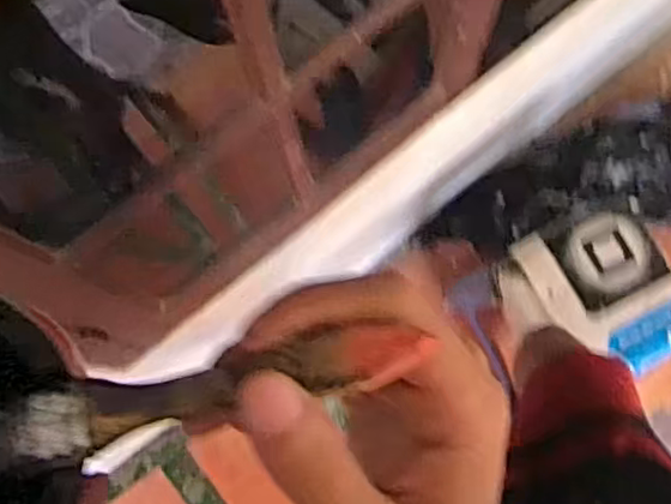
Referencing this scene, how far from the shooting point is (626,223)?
4.792 ft

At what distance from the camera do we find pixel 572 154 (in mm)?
2029

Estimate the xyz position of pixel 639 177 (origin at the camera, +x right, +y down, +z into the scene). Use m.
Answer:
(0.793, -0.192, 2.017)

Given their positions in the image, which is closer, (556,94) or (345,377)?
(345,377)

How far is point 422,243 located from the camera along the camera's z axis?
2.016m

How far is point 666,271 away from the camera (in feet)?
4.747

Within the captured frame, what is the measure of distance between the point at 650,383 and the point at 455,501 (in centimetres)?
188.3

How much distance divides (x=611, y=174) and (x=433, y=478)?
1952mm

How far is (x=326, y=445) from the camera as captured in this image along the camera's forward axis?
0.200 meters

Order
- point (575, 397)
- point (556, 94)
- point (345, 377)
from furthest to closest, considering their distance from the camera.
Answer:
point (556, 94), point (575, 397), point (345, 377)

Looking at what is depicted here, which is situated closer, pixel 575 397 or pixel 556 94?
pixel 575 397

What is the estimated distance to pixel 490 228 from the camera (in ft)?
6.512

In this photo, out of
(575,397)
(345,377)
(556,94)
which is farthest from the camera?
(556,94)

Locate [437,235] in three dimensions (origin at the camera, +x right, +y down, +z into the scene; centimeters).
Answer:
(26.9, -4.0, 200.9)

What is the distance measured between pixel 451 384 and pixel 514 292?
1290 mm

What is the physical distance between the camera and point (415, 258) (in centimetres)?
202.2

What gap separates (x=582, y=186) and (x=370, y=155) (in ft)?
3.252

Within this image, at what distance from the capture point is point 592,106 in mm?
2051

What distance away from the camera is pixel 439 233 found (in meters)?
2.007

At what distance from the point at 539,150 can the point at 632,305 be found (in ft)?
2.286

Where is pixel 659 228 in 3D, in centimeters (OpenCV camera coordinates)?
(84.6, -5.9, 201.2)

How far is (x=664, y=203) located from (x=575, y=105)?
1.128 ft
